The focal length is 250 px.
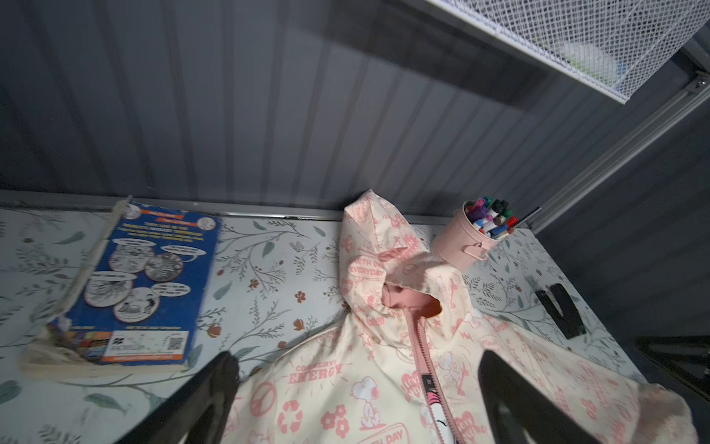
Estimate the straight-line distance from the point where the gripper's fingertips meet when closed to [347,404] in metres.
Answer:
0.268

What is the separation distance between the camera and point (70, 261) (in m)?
0.307

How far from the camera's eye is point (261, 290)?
36.6 centimetres

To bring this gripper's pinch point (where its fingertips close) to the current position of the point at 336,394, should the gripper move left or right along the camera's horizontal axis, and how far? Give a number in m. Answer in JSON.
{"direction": "left", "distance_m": 0.023}

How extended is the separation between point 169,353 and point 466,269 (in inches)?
20.69

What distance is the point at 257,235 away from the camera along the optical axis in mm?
418

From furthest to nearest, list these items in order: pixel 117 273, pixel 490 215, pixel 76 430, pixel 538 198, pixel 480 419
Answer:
pixel 538 198
pixel 490 215
pixel 480 419
pixel 117 273
pixel 76 430

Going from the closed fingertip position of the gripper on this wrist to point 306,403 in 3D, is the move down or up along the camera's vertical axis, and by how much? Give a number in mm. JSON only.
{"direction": "down", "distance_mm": 156}

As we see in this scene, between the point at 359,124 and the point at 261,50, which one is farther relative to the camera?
the point at 359,124

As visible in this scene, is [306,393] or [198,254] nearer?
[306,393]

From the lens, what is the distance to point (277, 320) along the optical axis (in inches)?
13.74

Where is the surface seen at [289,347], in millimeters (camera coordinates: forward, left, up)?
(336, 88, -160)

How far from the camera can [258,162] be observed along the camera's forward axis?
16.42 inches

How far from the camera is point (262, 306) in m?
0.354

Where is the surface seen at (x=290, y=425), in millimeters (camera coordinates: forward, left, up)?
(286, 74, -220)

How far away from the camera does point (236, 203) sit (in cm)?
47.1

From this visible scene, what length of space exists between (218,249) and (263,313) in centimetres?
11.8

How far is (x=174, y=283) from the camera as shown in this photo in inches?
12.11

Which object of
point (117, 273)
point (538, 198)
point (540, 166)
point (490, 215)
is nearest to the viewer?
point (117, 273)

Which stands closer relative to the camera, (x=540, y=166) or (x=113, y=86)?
(x=113, y=86)

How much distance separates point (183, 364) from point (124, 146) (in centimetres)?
28.9

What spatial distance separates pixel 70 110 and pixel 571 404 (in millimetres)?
831

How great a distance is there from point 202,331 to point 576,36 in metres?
0.529

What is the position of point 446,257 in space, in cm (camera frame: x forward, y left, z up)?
(51.3, -18.9, -7.1)

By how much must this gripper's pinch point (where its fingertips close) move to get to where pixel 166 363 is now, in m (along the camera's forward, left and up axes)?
(0.165, 0.198, -0.089)

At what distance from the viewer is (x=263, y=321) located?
0.341 m

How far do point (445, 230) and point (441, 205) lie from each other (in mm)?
137
